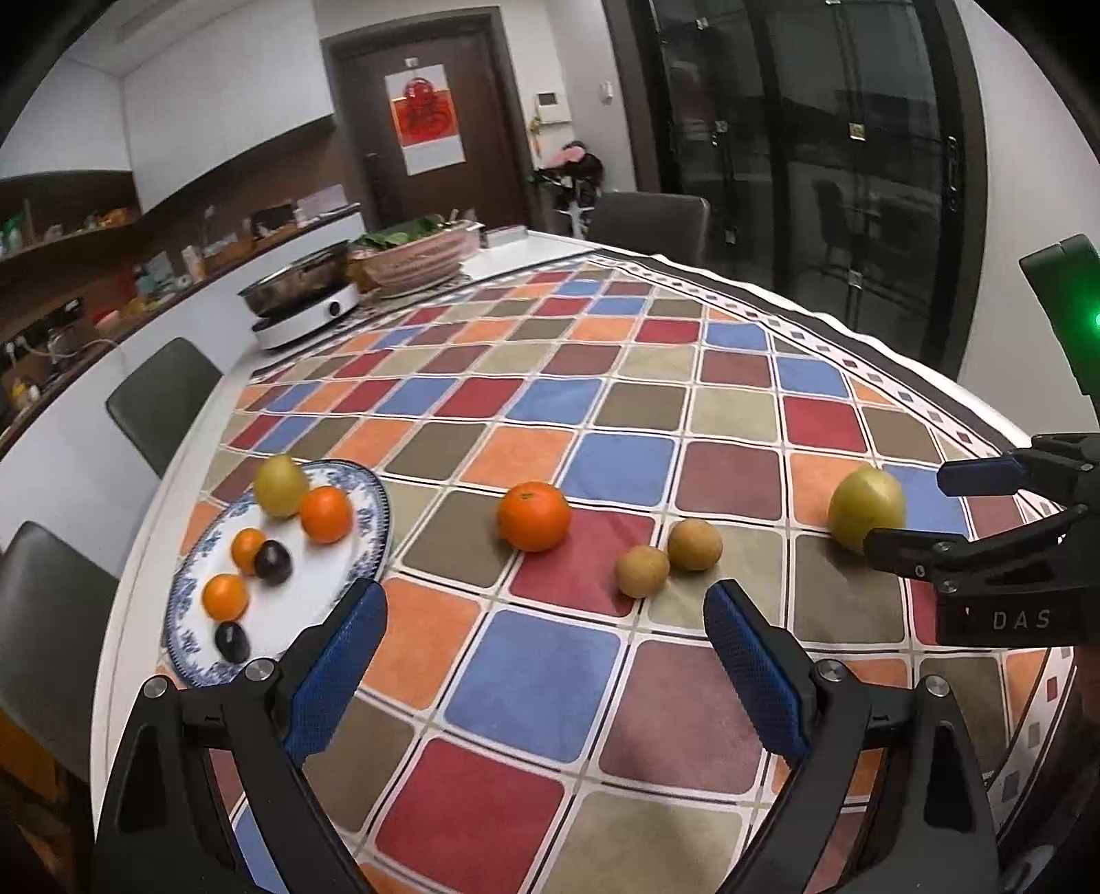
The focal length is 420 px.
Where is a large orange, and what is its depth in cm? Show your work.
Position in the image: (533, 514)
Edge pixels: (497, 516), (570, 516)
Apparent span = 570 − 497 = 73 px
Physical span ≈ 4.0 cm
Distance = focal length × physical span ÷ apparent span = 420 × 4.0 ÷ 73 = 23.0 cm
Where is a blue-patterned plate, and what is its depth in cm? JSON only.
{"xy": [276, 613], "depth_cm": 22.4}
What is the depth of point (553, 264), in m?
0.73
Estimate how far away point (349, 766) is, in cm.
15.0
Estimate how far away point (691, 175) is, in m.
1.48
